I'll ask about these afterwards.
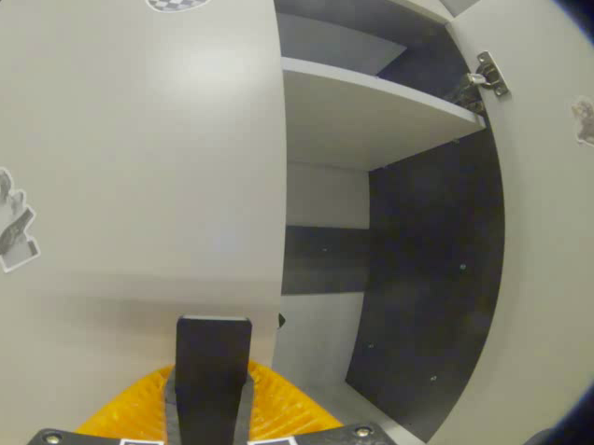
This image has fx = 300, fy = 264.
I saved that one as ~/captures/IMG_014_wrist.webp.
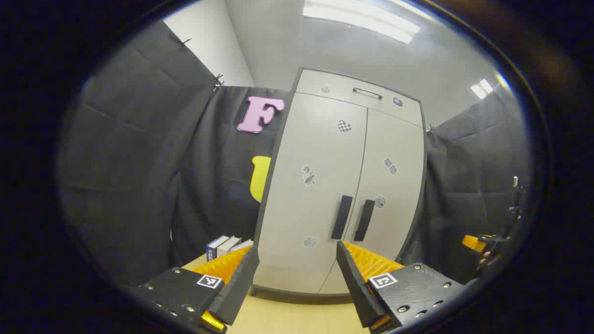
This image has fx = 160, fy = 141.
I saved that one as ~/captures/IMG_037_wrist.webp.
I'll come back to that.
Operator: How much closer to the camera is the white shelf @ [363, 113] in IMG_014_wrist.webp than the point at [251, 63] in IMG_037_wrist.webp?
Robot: 177.3 centimeters.
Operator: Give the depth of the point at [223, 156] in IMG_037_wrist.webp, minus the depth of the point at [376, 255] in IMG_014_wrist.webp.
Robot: 45.4 centimeters.
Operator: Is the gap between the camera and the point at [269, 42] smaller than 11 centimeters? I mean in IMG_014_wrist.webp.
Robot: No.
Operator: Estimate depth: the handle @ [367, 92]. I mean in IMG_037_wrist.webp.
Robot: 50.1 centimeters.
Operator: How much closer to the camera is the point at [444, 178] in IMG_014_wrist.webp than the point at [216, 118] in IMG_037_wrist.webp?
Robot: 64.5 centimeters.
